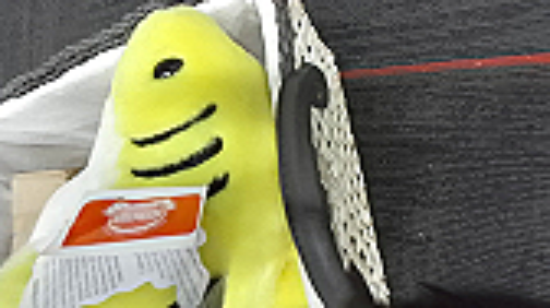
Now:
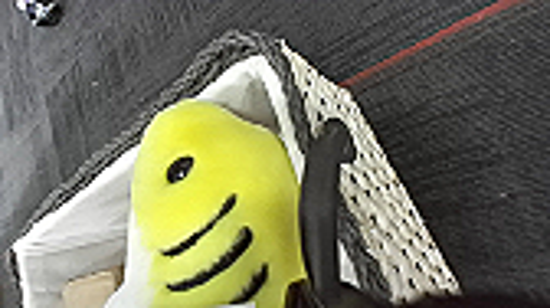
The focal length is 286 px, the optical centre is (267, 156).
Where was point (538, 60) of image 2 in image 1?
[505, 129]
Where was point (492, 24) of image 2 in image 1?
[484, 77]
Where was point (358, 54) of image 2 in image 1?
[354, 50]
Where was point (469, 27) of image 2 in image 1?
[464, 70]
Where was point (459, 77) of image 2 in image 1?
[434, 114]
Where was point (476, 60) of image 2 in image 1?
[455, 105]
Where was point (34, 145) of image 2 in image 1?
out of view
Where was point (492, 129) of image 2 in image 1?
[440, 174]
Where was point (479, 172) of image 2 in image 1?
[412, 208]
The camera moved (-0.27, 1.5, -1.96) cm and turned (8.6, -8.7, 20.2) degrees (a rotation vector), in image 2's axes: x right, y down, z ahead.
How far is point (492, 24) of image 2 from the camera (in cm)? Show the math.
In image 1: (484, 77)
Lens distortion: small
Corrected for the turn = (484, 77) rotated by (-8.6, 8.7, -20.2) degrees = (508, 32)
Disparity in x = 508 - 492 = 16 px
Pixels from centre = 508 - 267 = 241 px
Depth = (focal length * move right - pixels from centre * move ahead) / disparity = (286 * (-0.27) - 241 * (-1.96)) / 16 = (-77.22 - (-472.36)) / 16 = 395.14 / 16 = 24.7 cm
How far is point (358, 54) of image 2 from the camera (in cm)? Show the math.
In image 1: (354, 50)
Lens distortion: small
Corrected for the turn = (354, 50) rotated by (-8.6, 8.7, -20.2) degrees = (362, 61)
Disparity in y = 61 - 54 = 7 px, too small to triangulate
Estimated depth ≈ 31.9 cm
